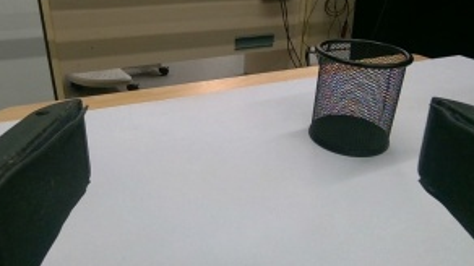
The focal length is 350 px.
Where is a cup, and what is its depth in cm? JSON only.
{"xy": [364, 64], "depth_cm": 31.0}
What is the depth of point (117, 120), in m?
0.41
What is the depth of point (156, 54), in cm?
155.5
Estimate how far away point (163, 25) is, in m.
1.51
